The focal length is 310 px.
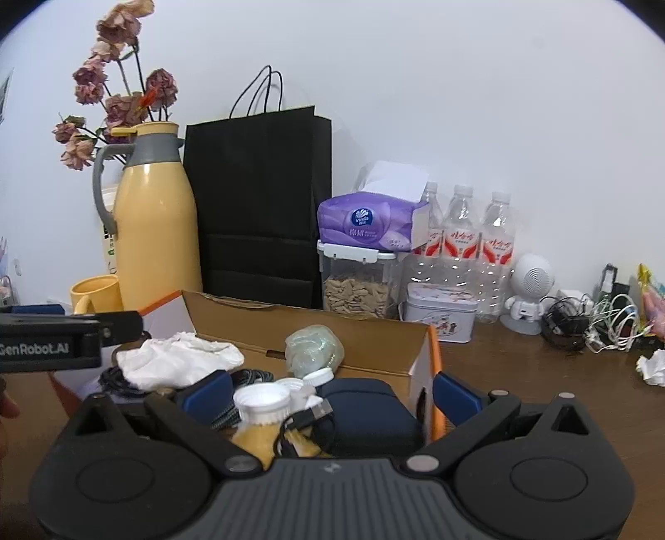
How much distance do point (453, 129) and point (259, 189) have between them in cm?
34.3

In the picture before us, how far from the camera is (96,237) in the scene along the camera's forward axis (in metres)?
0.710

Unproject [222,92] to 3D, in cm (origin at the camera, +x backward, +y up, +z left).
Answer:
(-50.6, 43.2, 23.0)

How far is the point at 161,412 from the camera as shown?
0.236 feet

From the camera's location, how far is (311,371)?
0.993ft

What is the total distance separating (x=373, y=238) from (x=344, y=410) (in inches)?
10.29

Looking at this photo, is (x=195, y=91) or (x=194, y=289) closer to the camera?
(x=194, y=289)

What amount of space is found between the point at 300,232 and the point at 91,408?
0.411 metres

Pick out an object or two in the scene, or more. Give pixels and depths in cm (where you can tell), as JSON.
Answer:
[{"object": "black cable", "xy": [308, 420]}, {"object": "dark blue pouch", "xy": [370, 411], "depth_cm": 19.6}]

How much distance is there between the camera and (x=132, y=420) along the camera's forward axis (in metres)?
0.072

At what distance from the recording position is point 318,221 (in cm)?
43.3

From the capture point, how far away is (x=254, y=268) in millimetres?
496

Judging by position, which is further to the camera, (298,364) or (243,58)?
(243,58)

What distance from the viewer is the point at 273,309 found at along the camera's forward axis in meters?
0.363

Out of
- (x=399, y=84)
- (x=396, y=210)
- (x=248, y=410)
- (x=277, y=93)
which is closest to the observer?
(x=248, y=410)

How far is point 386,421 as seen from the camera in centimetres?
18.8

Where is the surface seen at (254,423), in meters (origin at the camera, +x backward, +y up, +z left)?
(-0.195, -0.084, 0.053)

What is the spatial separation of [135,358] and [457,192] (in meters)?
0.502
